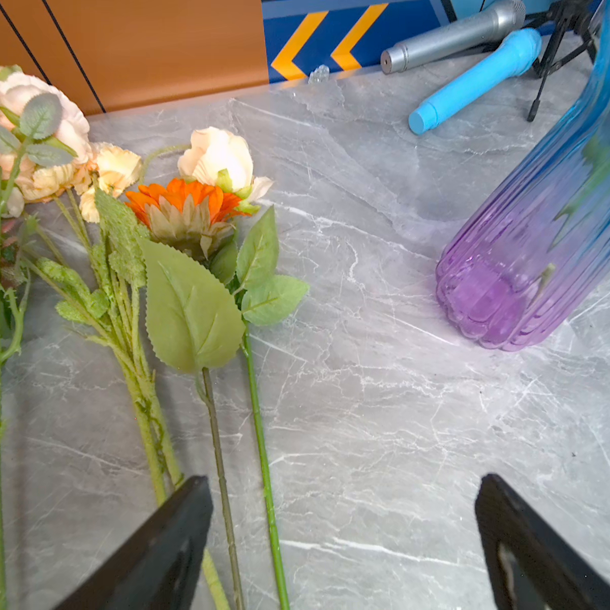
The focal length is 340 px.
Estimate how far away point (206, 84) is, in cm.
43.2
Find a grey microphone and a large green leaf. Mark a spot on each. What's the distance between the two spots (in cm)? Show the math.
Grey microphone: pixel (494, 22), depth ≈ 47.8 cm
Large green leaf: pixel (271, 299), depth ≈ 26.6 cm
Offset in the image plane ≈ 45.2 cm
Depth offset = 47.8 - 26.6 = 21.2 cm
Total distance = sqrt(offset in the image plane^2 + depth offset^2) = sqrt(45.2^2 + 21.2^2) = 49.9 cm
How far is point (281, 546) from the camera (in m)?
0.222
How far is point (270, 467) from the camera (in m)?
0.241
